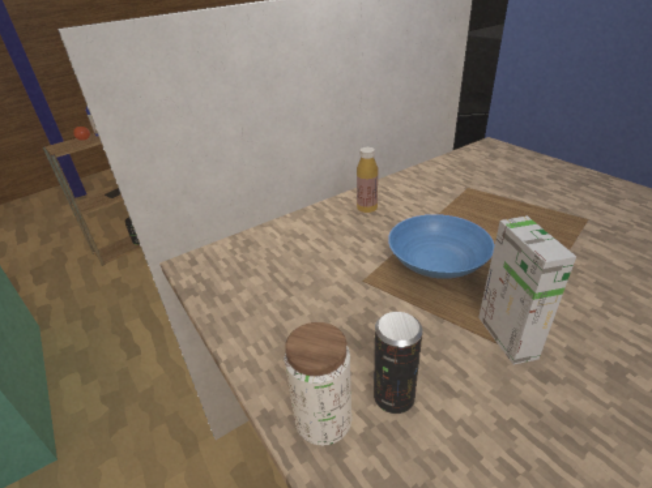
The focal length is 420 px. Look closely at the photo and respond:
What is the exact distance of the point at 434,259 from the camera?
0.78m

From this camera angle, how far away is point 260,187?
3.435 ft

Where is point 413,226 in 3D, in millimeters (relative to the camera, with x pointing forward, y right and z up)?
(816, 170, 34)

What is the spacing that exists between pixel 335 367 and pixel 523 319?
26.8 centimetres

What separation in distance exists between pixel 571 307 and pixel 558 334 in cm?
7.1

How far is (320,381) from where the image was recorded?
0.42 m

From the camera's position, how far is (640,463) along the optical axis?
46.6 cm

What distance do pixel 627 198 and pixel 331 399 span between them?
33.41 inches

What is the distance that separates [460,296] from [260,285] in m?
0.35

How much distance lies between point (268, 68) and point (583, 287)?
29.60 inches

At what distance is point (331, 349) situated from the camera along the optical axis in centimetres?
43.5

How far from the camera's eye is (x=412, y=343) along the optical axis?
0.45 metres

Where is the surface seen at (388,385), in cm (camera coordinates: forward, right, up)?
(49.5, 7.4, -16.8)

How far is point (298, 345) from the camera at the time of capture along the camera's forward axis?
0.44m

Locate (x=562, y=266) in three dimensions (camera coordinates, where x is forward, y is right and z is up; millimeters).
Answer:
(487, 272, -26)

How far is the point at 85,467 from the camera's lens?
1337 millimetres

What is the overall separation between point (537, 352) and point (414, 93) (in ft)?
2.80

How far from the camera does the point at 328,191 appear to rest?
1.18m
